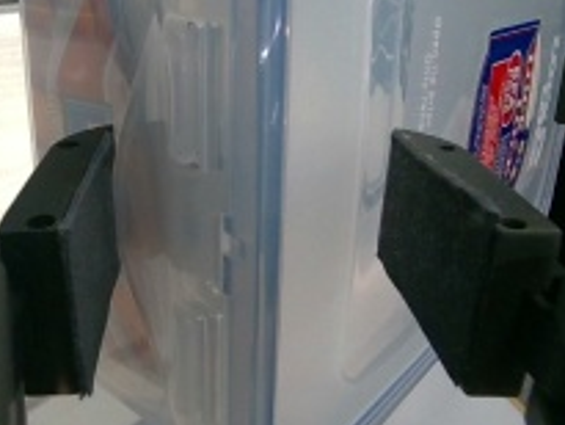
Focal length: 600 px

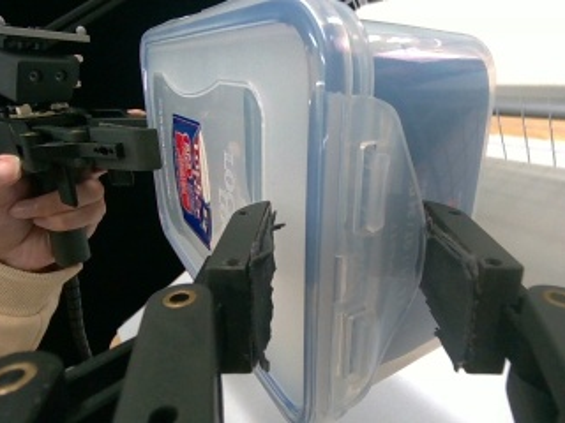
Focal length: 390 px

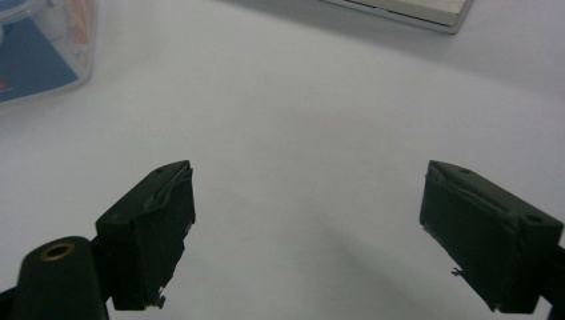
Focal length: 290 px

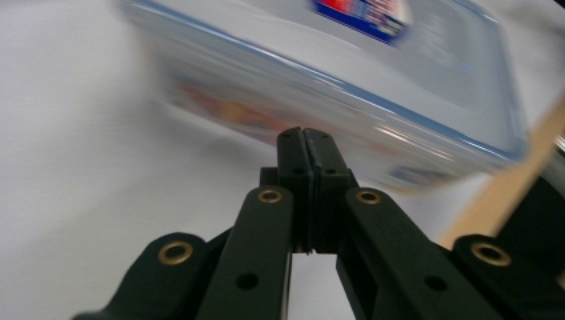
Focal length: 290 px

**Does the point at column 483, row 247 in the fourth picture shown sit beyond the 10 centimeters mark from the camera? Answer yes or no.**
no

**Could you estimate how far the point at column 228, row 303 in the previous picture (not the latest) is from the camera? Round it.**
13 centimeters

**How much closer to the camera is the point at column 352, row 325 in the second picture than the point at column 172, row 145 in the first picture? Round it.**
2 centimeters

